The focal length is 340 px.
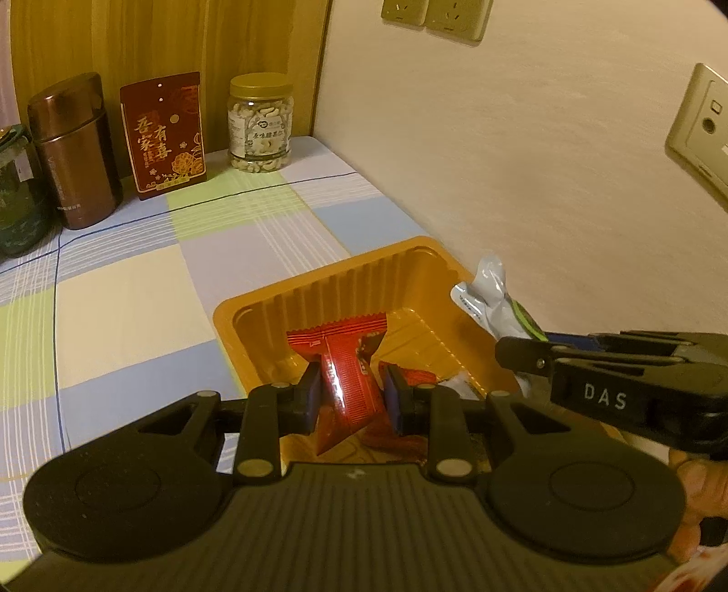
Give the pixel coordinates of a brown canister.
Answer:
[75, 150]

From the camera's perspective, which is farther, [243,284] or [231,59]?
[231,59]

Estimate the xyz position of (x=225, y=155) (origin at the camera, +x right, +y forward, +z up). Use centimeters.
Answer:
(-21.0, 50.0, 21.7)

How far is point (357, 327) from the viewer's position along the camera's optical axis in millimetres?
160

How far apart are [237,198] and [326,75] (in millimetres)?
281

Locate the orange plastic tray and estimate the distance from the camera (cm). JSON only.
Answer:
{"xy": [328, 291], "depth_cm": 27.3}

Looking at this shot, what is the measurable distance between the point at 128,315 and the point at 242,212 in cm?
19.4

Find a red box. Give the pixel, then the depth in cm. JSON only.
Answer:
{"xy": [164, 137], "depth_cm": 35.9}

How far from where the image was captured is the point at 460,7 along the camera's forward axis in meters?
0.262

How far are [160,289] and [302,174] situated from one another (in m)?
0.280

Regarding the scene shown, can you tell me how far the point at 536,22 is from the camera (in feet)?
0.694

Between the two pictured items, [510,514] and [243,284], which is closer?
[510,514]

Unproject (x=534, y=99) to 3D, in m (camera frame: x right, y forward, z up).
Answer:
(0.173, 0.255, 0.180)

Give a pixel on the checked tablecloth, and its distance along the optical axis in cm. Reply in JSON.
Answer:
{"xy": [136, 282], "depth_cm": 31.0}

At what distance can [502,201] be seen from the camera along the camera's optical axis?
33.4cm

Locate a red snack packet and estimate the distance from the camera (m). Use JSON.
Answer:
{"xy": [346, 364], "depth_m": 0.143}

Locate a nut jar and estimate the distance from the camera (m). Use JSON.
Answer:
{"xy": [260, 123], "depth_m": 0.421}

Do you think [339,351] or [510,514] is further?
[339,351]

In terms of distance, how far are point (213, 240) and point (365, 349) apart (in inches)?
11.22

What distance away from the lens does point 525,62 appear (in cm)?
24.3

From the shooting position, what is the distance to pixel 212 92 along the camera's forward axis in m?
0.432

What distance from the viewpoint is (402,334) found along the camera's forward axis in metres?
0.318

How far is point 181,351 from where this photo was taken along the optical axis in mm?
269
